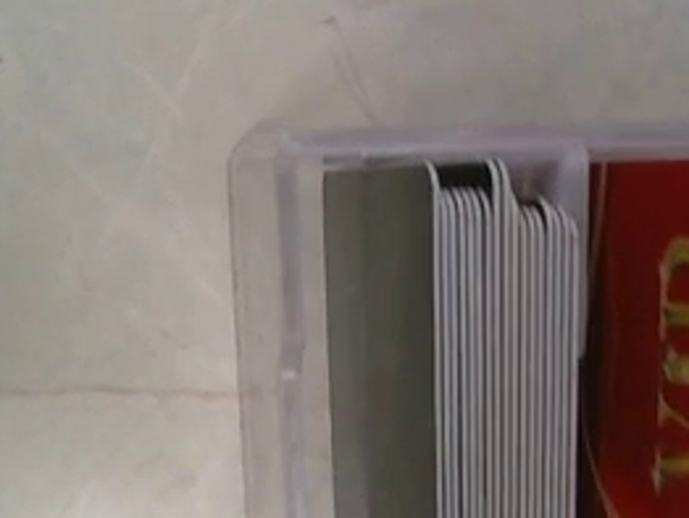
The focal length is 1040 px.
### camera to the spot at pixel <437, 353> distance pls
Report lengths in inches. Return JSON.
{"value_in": 4.2}

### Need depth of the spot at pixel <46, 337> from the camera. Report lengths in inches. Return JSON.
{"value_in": 6.9}

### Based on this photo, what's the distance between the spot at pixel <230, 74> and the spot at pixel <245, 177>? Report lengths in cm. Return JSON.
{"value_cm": 1.6}

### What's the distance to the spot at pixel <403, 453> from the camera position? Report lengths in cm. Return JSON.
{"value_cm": 11.2}

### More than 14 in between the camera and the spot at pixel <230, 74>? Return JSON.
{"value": false}

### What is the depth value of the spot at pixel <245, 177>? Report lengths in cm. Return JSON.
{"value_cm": 16.8}

